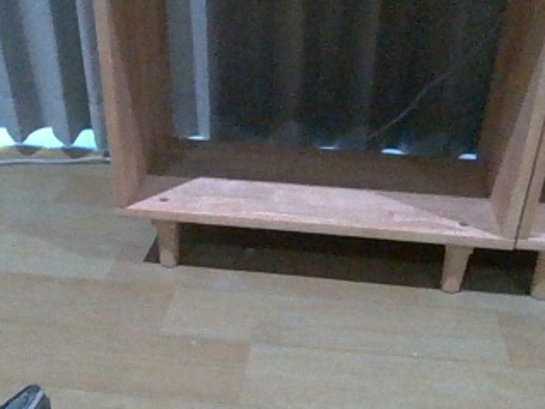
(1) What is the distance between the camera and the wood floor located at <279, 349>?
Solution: That's 928 millimetres.
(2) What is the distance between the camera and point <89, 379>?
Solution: That's 864 millimetres.
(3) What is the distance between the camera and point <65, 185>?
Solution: That's 1311 millimetres.
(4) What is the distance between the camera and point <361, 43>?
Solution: That's 1176 millimetres.
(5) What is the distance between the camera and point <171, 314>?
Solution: That's 988 millimetres.
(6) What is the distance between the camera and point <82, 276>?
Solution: That's 1061 millimetres.
